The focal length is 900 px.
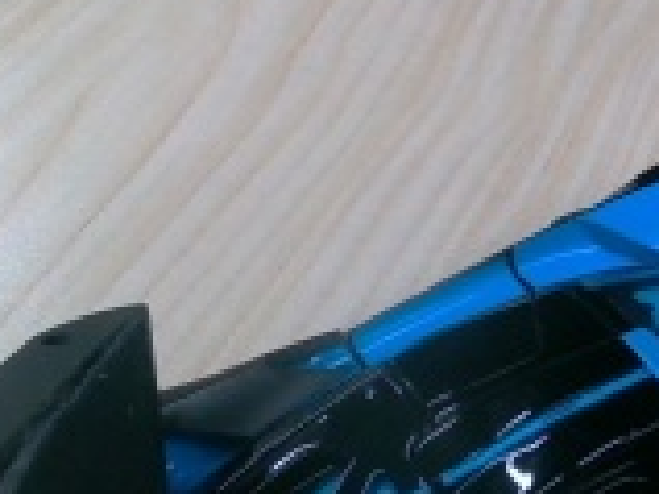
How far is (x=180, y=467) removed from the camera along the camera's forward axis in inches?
3.57

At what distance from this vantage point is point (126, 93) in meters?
0.19

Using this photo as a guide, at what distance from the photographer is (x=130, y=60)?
0.646 ft

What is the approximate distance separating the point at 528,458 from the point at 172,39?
137mm

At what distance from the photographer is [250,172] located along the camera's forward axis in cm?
17.2

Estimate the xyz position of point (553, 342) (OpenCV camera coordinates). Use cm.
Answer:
(2.7, 1.2, 10.6)

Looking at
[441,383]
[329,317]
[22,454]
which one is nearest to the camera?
[22,454]

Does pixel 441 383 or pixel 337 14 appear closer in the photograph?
pixel 441 383

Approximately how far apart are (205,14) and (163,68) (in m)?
0.02

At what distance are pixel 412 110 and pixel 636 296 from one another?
0.08 meters

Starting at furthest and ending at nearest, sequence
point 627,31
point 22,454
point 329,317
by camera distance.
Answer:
1. point 627,31
2. point 329,317
3. point 22,454

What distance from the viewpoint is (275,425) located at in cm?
9.5

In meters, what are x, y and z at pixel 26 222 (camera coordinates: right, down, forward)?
(-0.053, -0.004, 0.168)

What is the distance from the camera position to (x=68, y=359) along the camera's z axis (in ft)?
0.27

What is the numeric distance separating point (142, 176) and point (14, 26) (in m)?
0.06

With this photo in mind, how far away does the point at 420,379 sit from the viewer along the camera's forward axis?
105mm

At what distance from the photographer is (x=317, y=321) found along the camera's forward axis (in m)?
0.15

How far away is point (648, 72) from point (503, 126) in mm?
35

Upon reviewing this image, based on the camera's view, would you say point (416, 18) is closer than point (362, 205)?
No

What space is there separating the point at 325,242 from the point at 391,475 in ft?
0.22

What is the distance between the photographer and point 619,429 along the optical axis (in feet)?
0.32

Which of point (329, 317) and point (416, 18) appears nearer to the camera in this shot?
point (329, 317)

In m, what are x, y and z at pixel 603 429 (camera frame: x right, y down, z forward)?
(0.031, 0.020, 0.097)
